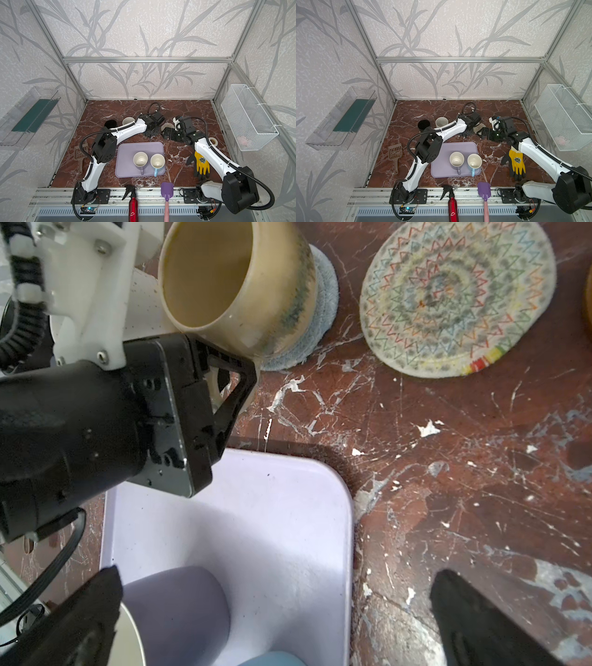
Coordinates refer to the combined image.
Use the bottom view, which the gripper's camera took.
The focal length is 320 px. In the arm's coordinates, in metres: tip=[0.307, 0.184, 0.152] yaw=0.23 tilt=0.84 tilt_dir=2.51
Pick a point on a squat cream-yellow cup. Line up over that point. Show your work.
Squat cream-yellow cup: at (247, 280)
Spot straight below the gripper: (393, 507)
Offset right in the picture ≈ -0.047 m
Offset up in the picture ≈ 0.124 m
Picture right, in the arm's axes = (cos(yaw), sin(yaw)) = (cos(0.23), sin(0.23)) = (0.974, 0.228)
Picture up, in the arm's axes = (-sin(yaw), cos(yaw)) = (-0.228, 0.974)
Move = offset right × picture right + offset up × picture up = -0.047 × (0.974, 0.228) + 0.124 × (-0.228, 0.974) = (-0.074, 0.110) m
Goal = tip + move = (0.307, 0.184) + (-0.074, 0.110) = (0.233, 0.294) m
Distance to move = √((-0.074)² + 0.110²) = 0.133 m
Lined up already (within 0.02 m)? 0.133 ≥ 0.02, so no
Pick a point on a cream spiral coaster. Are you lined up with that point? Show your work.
Cream spiral coaster: at (458, 286)
Spot straight below the gripper: (393, 507)
Offset right in the picture ≈ 0.048 m
Offset up in the picture ≈ 0.130 m
Picture right, in the arm's axes = (cos(yaw), sin(yaw)) = (cos(0.23), sin(0.23)) = (0.974, 0.228)
Picture up, in the arm's axes = (-sin(yaw), cos(yaw)) = (-0.228, 0.974)
Move = offset right × picture right + offset up × picture up = 0.048 × (0.974, 0.228) + 0.130 × (-0.228, 0.974) = (0.017, 0.138) m
Goal = tip + move = (0.307, 0.184) + (0.017, 0.138) = (0.324, 0.322) m
Distance to move = √(0.017² + 0.138²) = 0.139 m
Lined up (within 0.02 m)? 0.139 ≥ 0.02, so no
